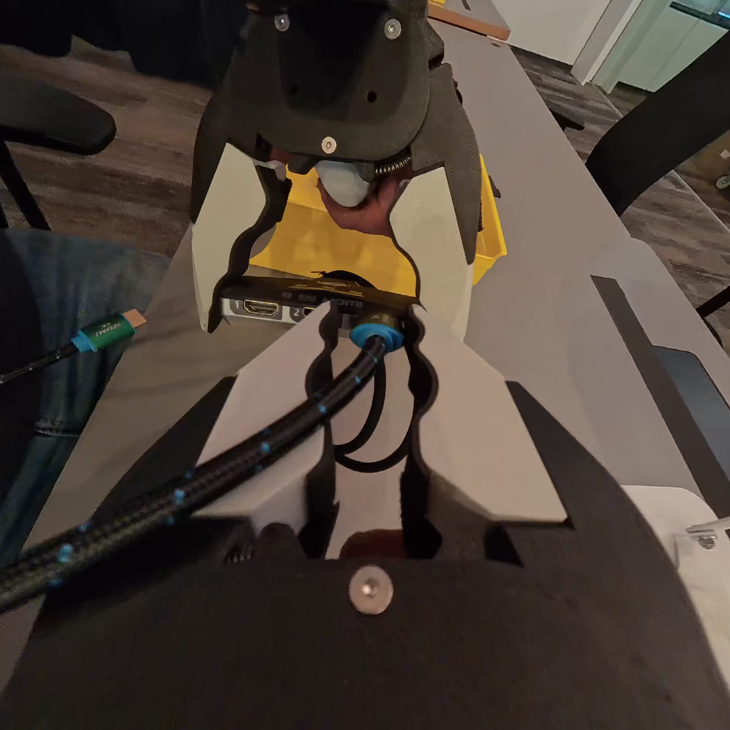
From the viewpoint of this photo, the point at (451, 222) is 0.142 metres away.
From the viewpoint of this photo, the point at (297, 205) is 0.319 metres away.
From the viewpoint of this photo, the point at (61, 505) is 0.252 metres away.
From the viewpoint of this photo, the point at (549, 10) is 3.602 metres away.
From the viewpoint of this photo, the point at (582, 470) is 0.072 metres away.
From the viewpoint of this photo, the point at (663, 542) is 0.334 metres away.
